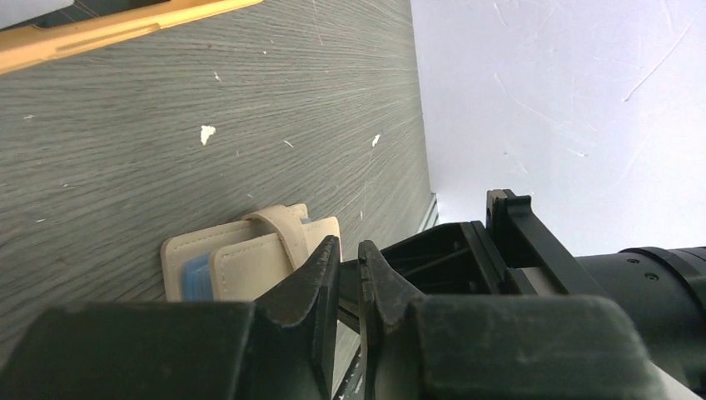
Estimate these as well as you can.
quick q: the light blue plastic credit card at column 196, row 276 farther from cam than the spot at pixel column 96, row 68? Yes or no?
Yes.
Quick one: depth of the spot at pixel column 410, row 122 (meters)?
0.521 m.
How much is the distance from the light blue plastic credit card at column 196, row 276 to the spot at pixel column 96, row 68 (meters)?
0.075 m.
Tell me the distance from the viewpoint to the spot at pixel column 592, row 383. (in meters)
0.029 m.
